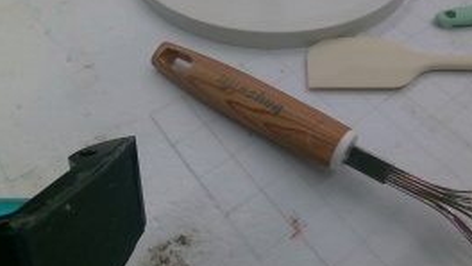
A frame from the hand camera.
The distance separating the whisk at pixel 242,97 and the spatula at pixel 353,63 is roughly 7.2 cm.
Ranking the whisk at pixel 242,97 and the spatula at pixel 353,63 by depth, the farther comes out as the spatula.
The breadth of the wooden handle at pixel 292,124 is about 2.1 cm.
